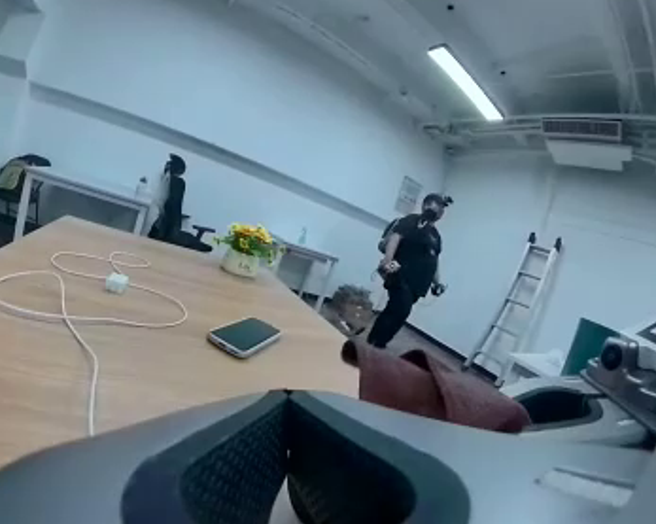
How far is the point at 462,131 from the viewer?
12.092 ft

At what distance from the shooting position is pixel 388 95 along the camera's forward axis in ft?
11.867

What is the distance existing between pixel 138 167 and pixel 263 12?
7.290ft

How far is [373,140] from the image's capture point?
3.716 metres

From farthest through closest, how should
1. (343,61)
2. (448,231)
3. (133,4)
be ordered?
(448,231) > (343,61) > (133,4)

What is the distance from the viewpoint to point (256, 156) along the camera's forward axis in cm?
299.2

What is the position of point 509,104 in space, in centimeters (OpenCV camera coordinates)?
(235.8, -194.8, 311.7)

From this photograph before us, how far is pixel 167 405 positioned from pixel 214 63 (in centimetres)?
328.8

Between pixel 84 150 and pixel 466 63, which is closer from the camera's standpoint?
pixel 84 150

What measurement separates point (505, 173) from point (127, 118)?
4.810 meters

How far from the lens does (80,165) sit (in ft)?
6.979

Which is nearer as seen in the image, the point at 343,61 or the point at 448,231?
the point at 343,61

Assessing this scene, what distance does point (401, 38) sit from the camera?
8.670 feet

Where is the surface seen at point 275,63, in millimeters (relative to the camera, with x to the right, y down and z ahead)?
(-539, -2241, 2774)

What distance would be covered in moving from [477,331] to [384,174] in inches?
96.58

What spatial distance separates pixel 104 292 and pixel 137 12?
3.247 metres

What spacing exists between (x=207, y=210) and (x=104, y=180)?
112.4 centimetres

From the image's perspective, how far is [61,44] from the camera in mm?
1576

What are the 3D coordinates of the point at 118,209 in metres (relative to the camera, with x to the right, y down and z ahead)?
(-2.132, -0.543, 2.423)

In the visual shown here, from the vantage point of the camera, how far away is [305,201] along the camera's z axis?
11.434ft

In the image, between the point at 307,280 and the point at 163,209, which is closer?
the point at 163,209

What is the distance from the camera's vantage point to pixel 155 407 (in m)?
0.250

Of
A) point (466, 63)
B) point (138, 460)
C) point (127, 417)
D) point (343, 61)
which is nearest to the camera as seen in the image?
point (138, 460)
